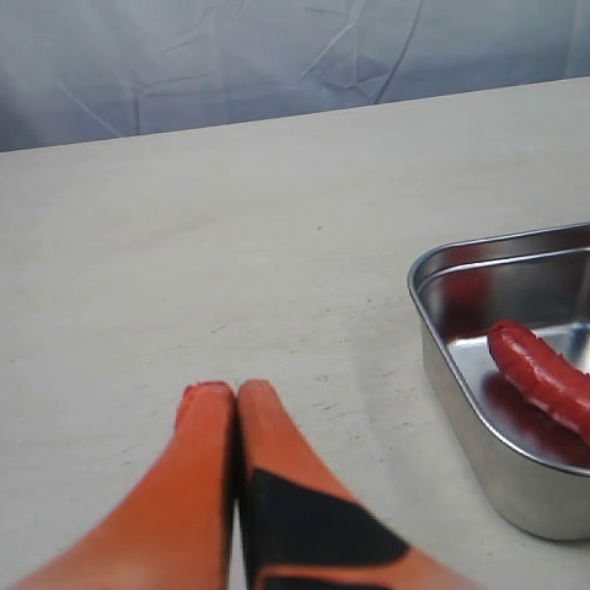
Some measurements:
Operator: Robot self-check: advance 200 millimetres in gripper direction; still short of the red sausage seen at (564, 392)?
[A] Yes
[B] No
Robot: B
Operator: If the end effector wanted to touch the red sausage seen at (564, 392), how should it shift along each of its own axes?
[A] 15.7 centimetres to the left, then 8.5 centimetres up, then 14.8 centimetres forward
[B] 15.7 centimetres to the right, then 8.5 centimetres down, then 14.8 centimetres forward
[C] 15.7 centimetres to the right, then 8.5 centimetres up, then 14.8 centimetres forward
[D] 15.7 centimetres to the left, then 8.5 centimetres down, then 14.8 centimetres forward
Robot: B
